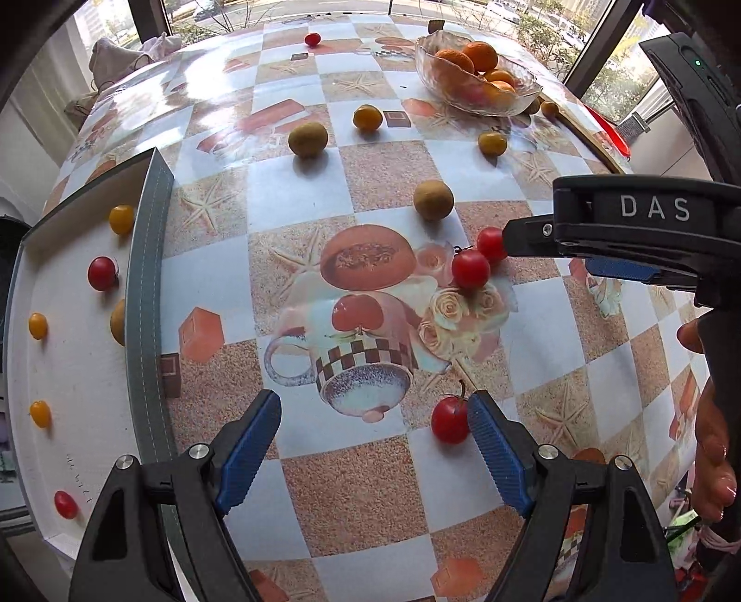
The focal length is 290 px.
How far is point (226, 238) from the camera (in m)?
0.153
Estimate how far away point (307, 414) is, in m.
0.133
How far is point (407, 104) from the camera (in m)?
0.200
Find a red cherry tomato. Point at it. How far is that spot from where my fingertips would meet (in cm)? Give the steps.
Where the fingertips would meet: at (372, 391), depth ~ 13.1 cm
Red cherry tomato: at (469, 266), depth ~ 14.4 cm
Forward = object depth - fingertip depth = 14.4 - 13.1 = 1.3 cm
Right of the fingertips ~ 5.1 cm
Down from the fingertips ~ -6.1 cm
Total distance = sqrt(forward**2 + right**2 + down**2) = sqrt(1.3**2 + 5.1**2 + (-6.1)**2) = 8.1 cm
